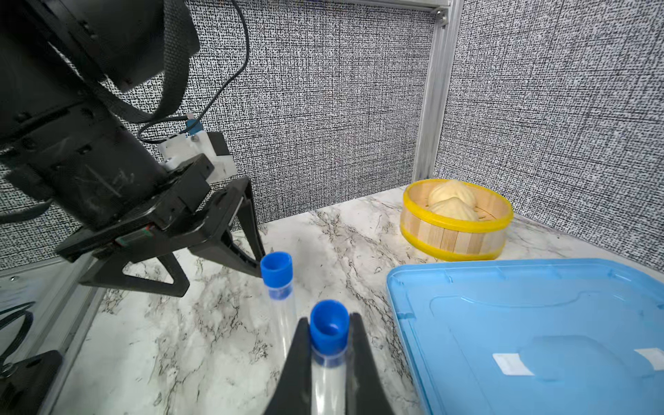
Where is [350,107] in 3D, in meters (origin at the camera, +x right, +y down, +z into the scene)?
(0.066, -0.200, 0.543)

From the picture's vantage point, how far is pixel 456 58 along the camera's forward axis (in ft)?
1.85

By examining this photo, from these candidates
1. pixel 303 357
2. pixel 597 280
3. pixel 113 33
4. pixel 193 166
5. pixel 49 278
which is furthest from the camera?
pixel 49 278

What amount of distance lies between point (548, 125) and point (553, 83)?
0.07 m

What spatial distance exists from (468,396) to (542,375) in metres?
0.08

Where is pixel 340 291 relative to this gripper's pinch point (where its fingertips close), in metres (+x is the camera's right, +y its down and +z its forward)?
(0.026, 0.065, 0.216)

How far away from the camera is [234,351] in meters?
0.25

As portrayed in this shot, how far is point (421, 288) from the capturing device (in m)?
0.30

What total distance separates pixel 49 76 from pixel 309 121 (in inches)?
16.55

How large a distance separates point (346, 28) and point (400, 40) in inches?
5.78

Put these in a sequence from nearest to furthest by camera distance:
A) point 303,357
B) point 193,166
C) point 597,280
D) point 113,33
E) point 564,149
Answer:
point 303,357
point 113,33
point 193,166
point 597,280
point 564,149

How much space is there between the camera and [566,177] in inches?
16.89

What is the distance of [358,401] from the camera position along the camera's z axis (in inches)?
2.26

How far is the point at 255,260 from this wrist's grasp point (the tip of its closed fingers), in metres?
0.11

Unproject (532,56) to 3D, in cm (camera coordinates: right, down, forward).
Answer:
(40.0, -25.3, 44.0)

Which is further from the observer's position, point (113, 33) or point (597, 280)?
point (597, 280)

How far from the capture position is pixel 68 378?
0.749 feet

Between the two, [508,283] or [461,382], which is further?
[508,283]

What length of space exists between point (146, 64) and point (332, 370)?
18.0cm

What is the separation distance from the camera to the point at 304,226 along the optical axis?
0.45m

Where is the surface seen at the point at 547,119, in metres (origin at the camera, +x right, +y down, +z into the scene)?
(0.428, -0.142, 0.439)

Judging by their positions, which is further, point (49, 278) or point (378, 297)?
point (49, 278)

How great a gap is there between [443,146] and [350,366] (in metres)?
0.69

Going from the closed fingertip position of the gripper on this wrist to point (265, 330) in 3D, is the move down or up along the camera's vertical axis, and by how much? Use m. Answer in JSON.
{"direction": "down", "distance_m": 0.090}

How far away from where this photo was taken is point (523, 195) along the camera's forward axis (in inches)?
19.39

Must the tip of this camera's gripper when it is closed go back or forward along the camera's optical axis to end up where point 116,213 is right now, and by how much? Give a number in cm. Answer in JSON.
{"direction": "forward", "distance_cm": 4.8}

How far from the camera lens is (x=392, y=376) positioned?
0.721ft
